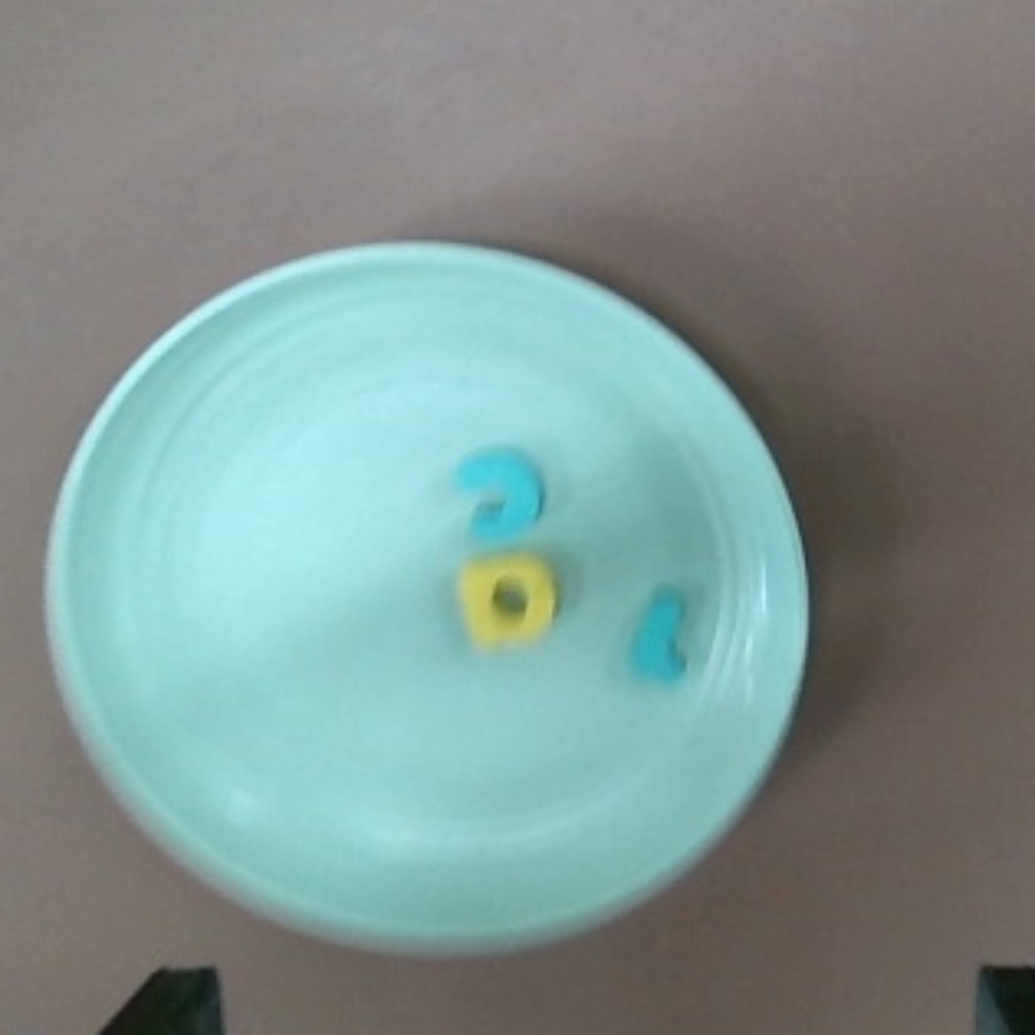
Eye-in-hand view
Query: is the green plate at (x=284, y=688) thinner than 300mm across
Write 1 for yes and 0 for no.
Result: 1
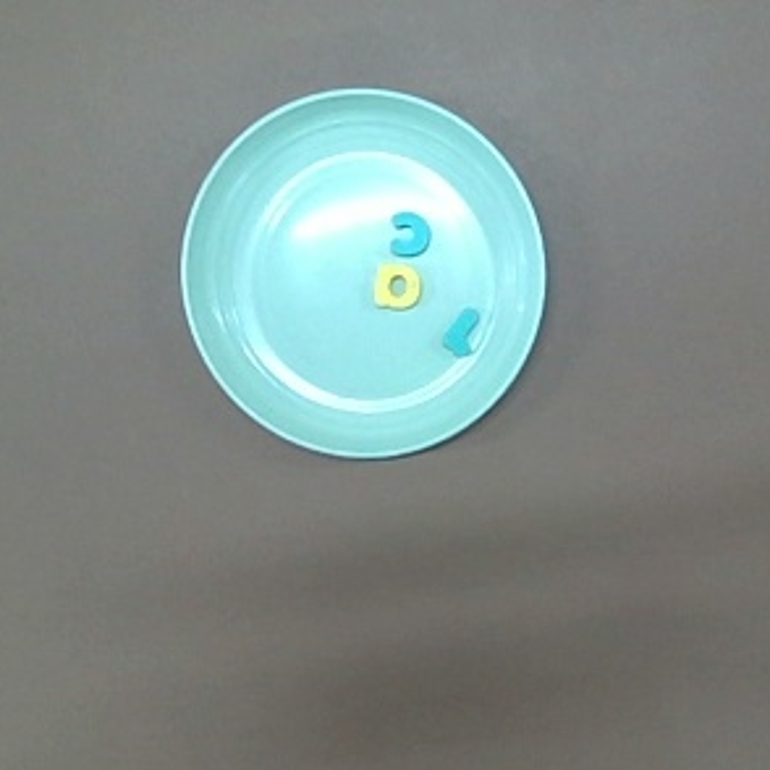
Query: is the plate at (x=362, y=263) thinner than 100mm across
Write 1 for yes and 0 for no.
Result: 0
